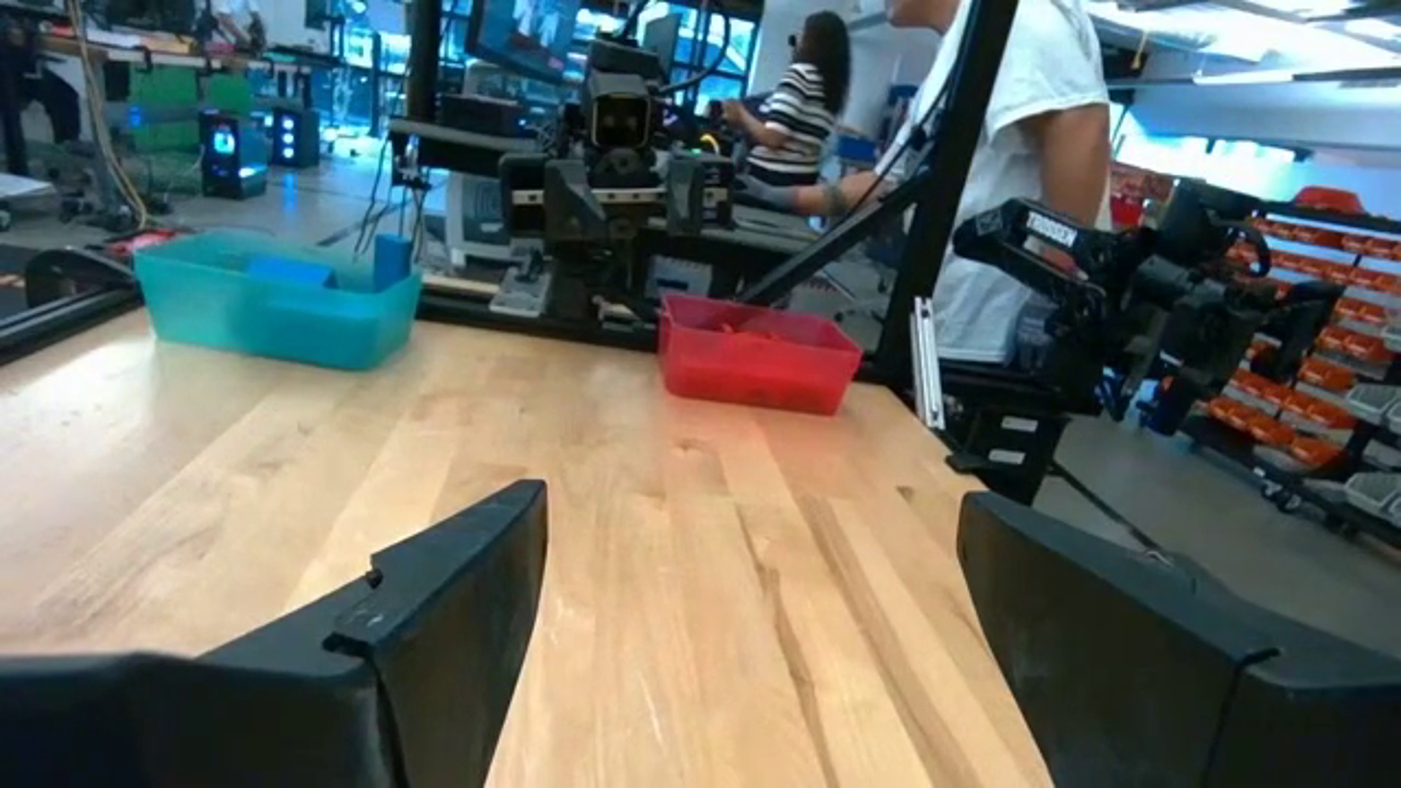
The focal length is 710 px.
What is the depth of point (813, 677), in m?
0.350
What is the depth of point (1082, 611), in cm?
8.2
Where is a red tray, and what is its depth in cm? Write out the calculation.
Location: (760, 357)
Edges: (660, 343), (856, 368)
Span in the image = √((856 - 660)² + (368 - 343)²) = 198 px
True span ≈ 18.6 cm
Distance from the camera = focal length · true span / span in the image = 710 · 18.6 / 198 = 66.7 cm
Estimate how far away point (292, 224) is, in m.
4.228
